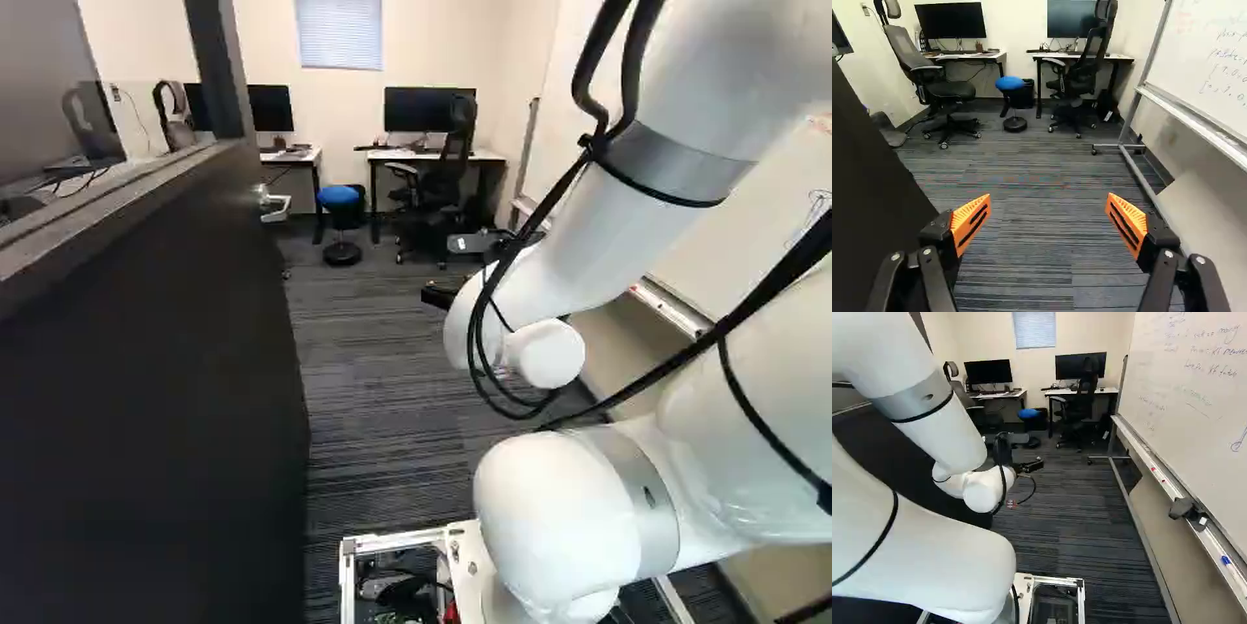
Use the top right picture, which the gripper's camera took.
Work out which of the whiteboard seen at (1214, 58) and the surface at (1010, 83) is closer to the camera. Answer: I'd say the whiteboard seen at (1214, 58).
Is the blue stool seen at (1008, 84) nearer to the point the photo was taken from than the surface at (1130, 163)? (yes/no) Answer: No
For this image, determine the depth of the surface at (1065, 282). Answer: The depth is 80.2 cm.
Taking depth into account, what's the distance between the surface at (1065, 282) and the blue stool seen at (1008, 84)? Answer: The distance is about 171.3 cm.
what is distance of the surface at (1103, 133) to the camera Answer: That's 198.1 cm.
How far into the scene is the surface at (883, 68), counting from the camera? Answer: Around 166.0 cm.
